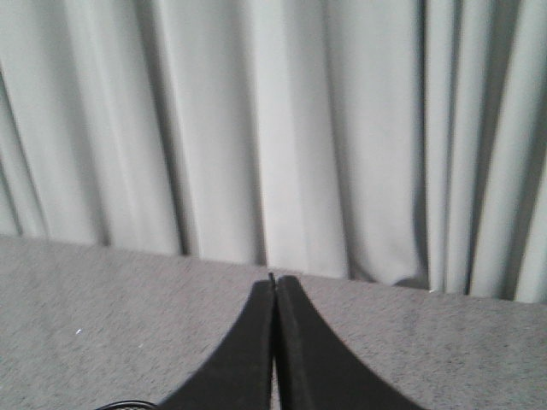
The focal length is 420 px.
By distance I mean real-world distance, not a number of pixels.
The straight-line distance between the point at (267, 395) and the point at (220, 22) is 56.7 centimetres.
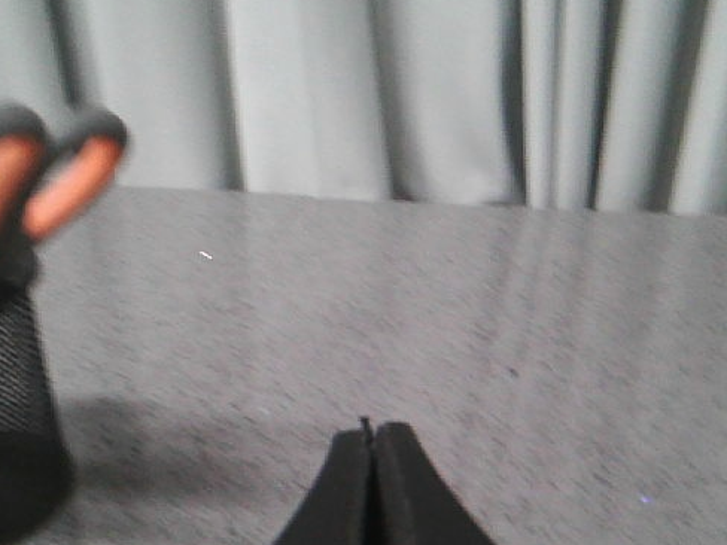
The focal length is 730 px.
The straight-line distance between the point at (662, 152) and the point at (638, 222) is 8.0 centimetres.
